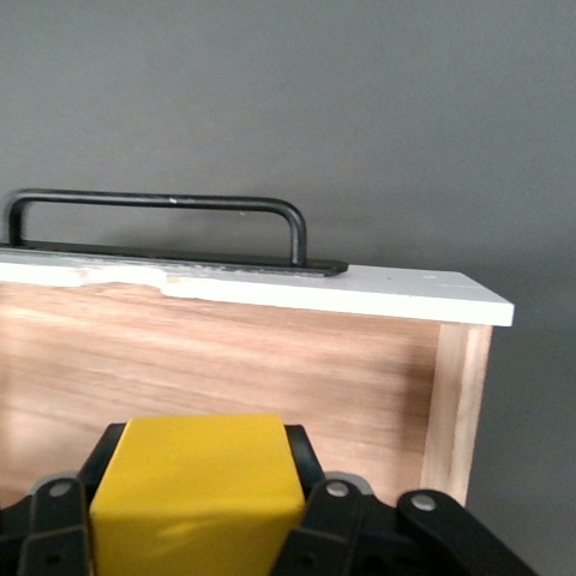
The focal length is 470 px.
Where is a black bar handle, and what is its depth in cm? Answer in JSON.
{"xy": [12, 216], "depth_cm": 25.7}
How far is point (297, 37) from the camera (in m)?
0.330
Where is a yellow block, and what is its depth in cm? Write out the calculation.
Location: (198, 495)
Opposite edges: (96, 495), (301, 495)
Size in the image = 301 − 96 = 205 px
True size ≈ 4.8 cm
Depth = focal length × true size ÷ size in the image = 470 × 4.8 ÷ 205 = 11.0 cm
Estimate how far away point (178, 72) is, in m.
0.352
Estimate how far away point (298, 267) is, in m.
0.215
